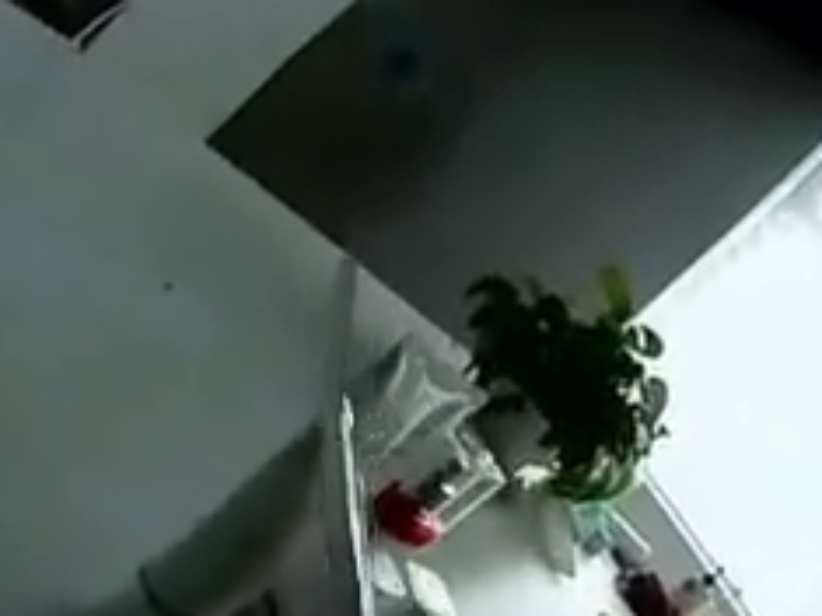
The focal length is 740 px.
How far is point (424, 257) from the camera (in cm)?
305.4
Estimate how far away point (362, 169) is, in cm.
337.4
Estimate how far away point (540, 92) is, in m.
3.007
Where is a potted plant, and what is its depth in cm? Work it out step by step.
Pixel: (571, 372)
Edges: (563, 296), (580, 502)
Span in pixels = √((580 - 563)² + (502 - 296)²) = 207 px
Real span ≈ 31.5 cm
Depth = focal length · real span / span in pixels = 740 · 31.5 / 207 = 112.6 cm
